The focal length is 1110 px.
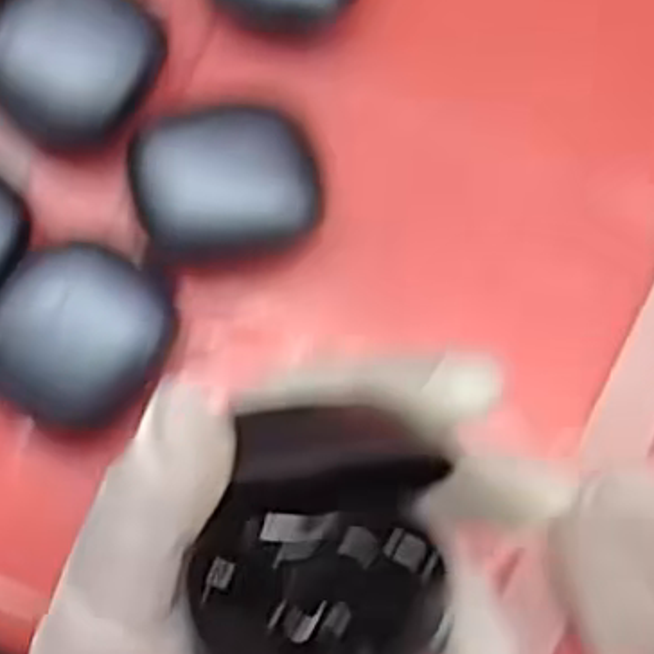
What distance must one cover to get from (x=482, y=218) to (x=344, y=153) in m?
0.048

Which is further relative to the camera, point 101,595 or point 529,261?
point 529,261

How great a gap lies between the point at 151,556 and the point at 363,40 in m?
0.204

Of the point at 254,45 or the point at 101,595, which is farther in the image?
the point at 254,45

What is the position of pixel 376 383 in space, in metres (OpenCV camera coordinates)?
(0.010, 0.012, 0.236)

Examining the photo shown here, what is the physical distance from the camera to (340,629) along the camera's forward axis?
23.0cm

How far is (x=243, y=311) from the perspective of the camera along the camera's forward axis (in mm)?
330

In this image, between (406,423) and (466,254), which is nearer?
(406,423)

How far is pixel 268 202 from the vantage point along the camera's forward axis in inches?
12.54

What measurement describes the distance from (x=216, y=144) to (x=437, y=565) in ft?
0.464

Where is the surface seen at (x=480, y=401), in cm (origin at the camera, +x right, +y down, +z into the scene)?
(3.1, 1.5, 23.0)

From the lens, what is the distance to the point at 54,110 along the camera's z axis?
1.046 feet

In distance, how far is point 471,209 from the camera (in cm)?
34.9

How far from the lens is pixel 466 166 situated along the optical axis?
35.0cm

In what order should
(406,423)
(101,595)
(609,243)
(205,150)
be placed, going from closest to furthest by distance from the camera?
(101,595), (406,423), (205,150), (609,243)

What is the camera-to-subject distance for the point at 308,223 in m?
0.324

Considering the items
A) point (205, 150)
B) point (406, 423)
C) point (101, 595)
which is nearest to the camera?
point (101, 595)

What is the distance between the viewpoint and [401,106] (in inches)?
13.67

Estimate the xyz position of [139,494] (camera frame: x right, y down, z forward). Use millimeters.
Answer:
(-33, 29, 193)

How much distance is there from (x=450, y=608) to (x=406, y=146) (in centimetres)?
16.3

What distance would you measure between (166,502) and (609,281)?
0.194m

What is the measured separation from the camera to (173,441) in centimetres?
19.3

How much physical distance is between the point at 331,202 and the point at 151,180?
0.058 meters
